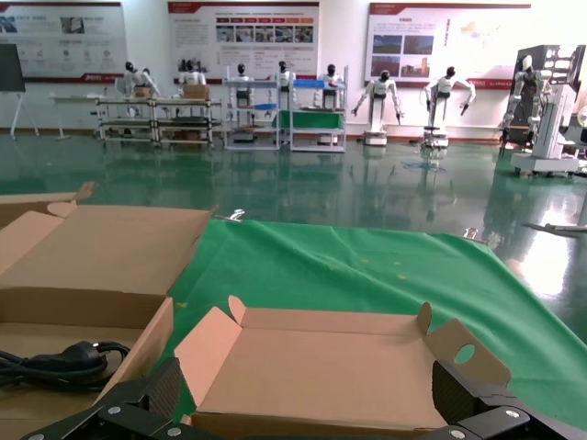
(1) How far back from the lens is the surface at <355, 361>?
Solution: Roughly 38.0 centimetres.
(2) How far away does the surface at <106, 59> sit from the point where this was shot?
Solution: About 534.1 centimetres from the camera.
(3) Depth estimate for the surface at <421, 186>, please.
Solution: That's 348.6 centimetres.
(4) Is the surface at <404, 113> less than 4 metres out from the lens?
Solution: No
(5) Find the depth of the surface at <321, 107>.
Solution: The surface at <321, 107> sits about 451.1 centimetres away.
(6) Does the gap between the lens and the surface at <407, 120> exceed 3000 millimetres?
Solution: Yes
